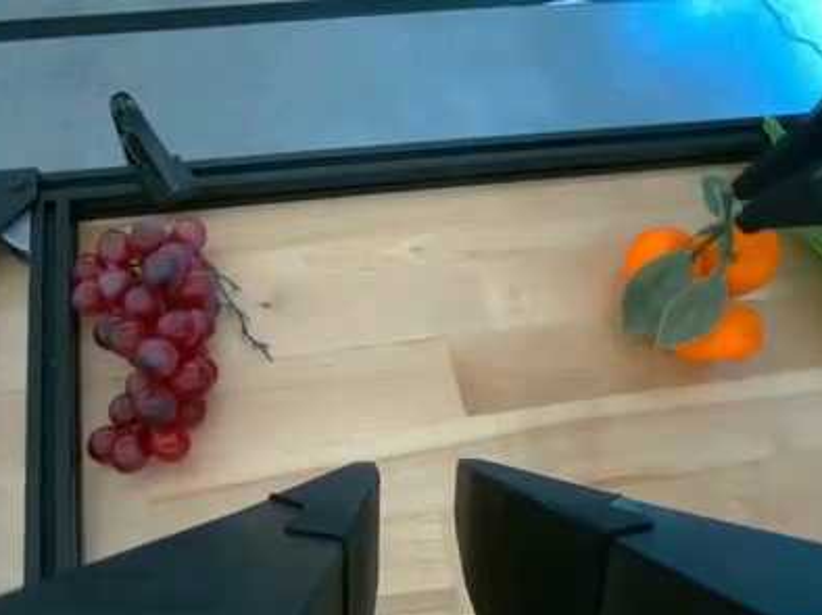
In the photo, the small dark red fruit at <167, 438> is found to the left of the gripper.
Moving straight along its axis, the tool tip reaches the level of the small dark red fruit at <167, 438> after 0.174 m.
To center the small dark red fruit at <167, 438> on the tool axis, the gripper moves 0.090 m left and 0.069 m down.
